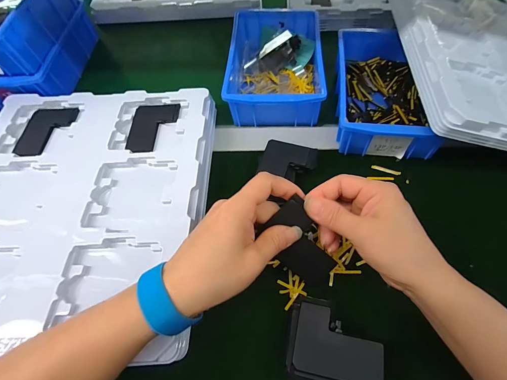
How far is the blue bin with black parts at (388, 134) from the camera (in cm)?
39.6
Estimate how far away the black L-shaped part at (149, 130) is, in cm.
37.4
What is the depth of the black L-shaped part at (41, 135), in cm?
37.2
